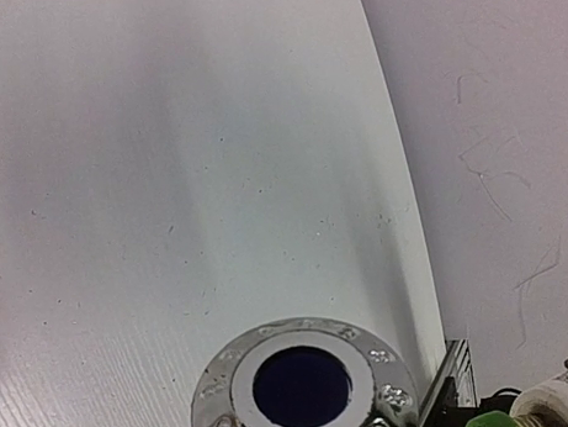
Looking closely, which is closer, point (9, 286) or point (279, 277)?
point (9, 286)

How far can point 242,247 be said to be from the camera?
32.5 cm

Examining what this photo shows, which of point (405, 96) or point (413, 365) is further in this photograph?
point (405, 96)

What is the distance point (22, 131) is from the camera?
0.196 meters

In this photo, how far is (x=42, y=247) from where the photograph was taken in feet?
0.650

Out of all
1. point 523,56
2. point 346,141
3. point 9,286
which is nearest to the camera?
point 9,286

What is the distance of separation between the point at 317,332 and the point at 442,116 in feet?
2.130

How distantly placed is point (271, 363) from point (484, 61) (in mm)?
661

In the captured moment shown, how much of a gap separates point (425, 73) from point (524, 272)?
375 mm

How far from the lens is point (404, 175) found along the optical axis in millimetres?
642

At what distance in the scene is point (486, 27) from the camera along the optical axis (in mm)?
567

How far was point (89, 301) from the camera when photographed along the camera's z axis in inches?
8.47

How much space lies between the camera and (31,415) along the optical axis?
6.77 inches

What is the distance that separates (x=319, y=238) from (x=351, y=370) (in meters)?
0.352

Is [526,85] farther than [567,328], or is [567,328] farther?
[567,328]

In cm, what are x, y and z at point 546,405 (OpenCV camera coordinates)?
(7.4, 5.5, 9.5)

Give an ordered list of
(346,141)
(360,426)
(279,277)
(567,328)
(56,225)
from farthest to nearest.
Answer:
(567,328) → (346,141) → (279,277) → (56,225) → (360,426)

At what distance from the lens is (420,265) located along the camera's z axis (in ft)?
2.110

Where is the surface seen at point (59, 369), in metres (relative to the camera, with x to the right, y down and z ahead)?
(-0.121, 0.082, 0.192)

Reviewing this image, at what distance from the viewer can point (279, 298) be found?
35.1 cm

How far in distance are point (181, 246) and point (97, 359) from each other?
96 millimetres

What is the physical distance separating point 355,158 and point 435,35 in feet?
0.956

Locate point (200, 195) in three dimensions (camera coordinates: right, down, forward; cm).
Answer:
(-6.0, -1.3, 29.8)
